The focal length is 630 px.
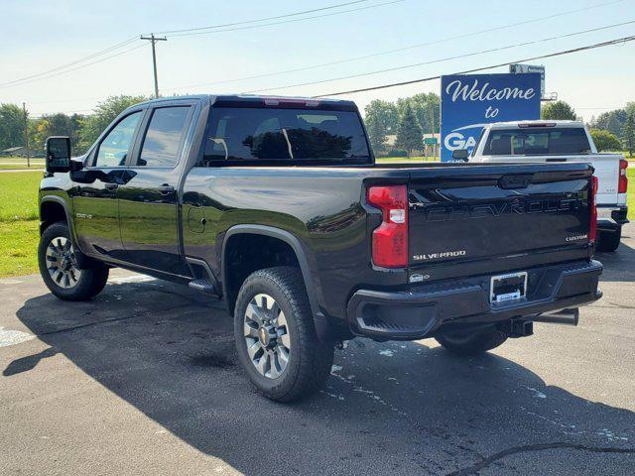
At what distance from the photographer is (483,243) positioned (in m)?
3.55

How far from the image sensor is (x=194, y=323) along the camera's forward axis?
605 centimetres

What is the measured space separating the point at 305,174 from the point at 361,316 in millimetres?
910

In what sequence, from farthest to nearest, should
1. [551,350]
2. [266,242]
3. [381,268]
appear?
[551,350] → [266,242] → [381,268]

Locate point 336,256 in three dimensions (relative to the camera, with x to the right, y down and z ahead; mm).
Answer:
(107, 101, 3492)

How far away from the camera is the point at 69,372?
467 centimetres

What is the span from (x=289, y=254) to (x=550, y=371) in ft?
6.89

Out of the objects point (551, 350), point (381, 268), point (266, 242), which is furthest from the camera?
point (551, 350)

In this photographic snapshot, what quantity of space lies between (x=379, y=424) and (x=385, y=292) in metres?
0.91

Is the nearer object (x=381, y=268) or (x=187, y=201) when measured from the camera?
(x=381, y=268)

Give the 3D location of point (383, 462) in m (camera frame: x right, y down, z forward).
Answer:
(0.34, 1.15, 3.23)

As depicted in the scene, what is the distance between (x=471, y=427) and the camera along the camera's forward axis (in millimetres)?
3646

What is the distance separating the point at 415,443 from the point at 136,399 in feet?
6.07

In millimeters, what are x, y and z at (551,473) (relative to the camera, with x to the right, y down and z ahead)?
(1144, 1154, 3096)

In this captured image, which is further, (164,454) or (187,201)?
(187,201)

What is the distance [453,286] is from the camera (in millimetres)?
3410

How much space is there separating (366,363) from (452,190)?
1.91 m

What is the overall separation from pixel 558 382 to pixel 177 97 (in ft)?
12.1

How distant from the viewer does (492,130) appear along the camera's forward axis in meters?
11.2

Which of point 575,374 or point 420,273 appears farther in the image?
point 575,374

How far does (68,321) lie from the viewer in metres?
6.10

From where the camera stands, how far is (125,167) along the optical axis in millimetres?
5562

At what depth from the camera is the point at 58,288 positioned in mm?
6914
